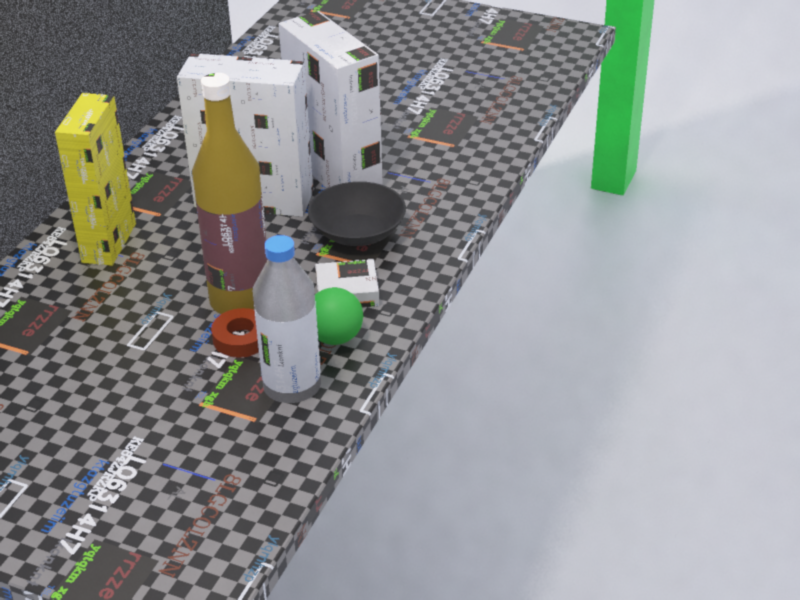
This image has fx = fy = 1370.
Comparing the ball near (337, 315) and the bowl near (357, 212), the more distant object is the bowl.
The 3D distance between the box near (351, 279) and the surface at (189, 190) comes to 0.32 m.
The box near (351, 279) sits 1.65 m from the camera.
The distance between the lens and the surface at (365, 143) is 1.78 m.
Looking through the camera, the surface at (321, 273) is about 1.66 m away.
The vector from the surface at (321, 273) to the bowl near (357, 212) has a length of 0.16 m.
